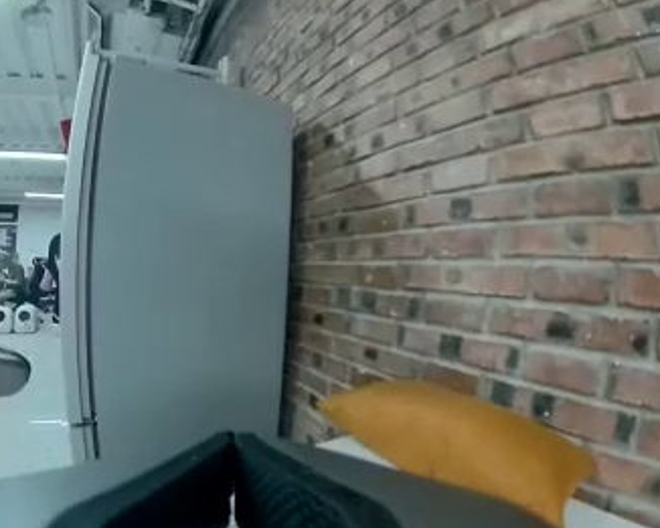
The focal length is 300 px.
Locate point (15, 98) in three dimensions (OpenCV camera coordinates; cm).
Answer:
(-295.5, -179.1, 176.7)

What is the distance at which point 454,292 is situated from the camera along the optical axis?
1.793 ft

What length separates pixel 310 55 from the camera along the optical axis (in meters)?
0.891

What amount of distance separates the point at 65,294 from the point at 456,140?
80.1 centimetres

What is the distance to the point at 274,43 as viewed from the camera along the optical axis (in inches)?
42.08

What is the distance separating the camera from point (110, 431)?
0.495 m

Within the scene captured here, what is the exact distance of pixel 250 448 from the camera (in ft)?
0.298

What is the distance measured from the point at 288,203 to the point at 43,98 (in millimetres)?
3270

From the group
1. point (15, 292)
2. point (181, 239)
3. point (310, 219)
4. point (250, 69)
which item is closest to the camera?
point (181, 239)

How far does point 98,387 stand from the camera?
48.2cm

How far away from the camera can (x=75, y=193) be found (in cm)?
45.6

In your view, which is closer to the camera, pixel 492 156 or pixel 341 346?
pixel 492 156

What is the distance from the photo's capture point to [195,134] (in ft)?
2.074

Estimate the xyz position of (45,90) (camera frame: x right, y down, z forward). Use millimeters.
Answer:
(-2674, -1865, 1943)

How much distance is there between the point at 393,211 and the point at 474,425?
42.9cm

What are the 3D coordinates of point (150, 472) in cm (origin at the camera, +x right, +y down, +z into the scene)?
(-4.4, 5.7, 6.1)

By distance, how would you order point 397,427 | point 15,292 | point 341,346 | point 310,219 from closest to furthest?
1. point 397,427
2. point 341,346
3. point 310,219
4. point 15,292

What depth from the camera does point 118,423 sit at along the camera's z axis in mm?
508

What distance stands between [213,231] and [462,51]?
2.092 feet

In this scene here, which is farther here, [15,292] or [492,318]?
[15,292]

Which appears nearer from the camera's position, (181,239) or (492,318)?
(492,318)

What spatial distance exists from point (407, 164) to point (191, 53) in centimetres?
199.6

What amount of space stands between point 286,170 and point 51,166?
15.683ft
